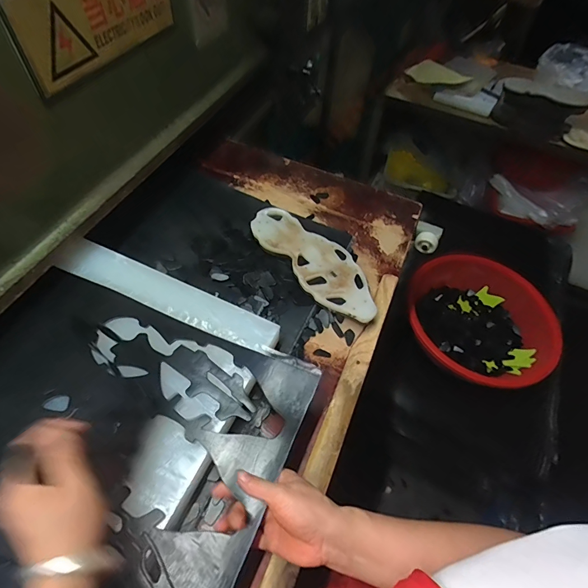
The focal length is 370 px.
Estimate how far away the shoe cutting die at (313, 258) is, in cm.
63.5
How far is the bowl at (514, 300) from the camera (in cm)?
102.7
